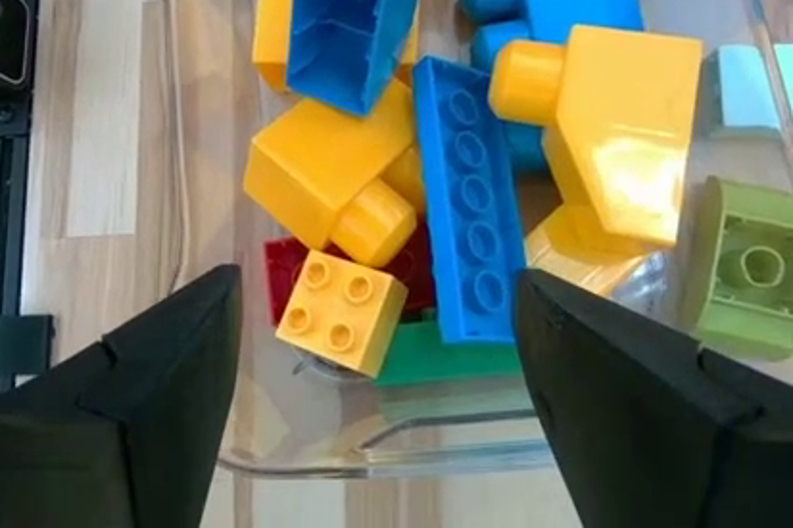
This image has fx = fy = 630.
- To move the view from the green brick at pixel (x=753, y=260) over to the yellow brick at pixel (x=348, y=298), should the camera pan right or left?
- left
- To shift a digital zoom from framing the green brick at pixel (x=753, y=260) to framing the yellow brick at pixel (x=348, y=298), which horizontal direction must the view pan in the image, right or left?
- left
